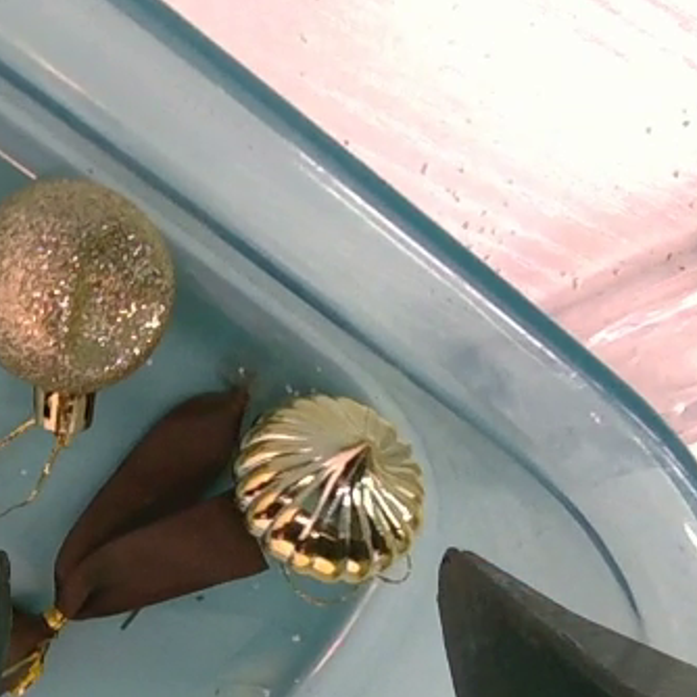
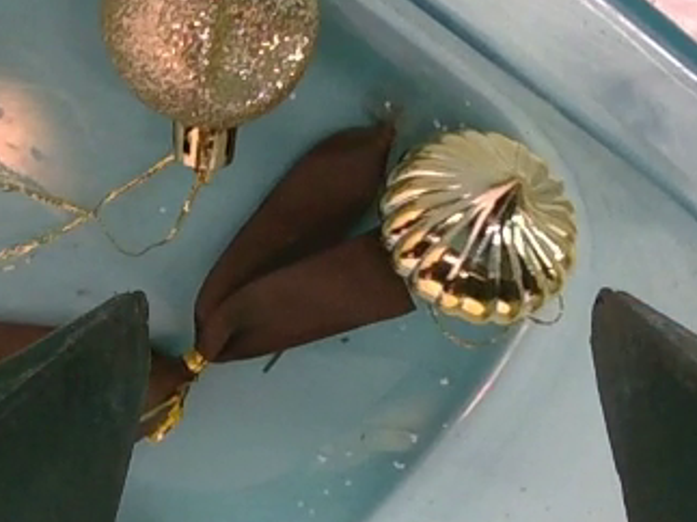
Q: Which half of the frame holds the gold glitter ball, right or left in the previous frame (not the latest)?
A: left
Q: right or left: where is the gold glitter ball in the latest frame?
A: left
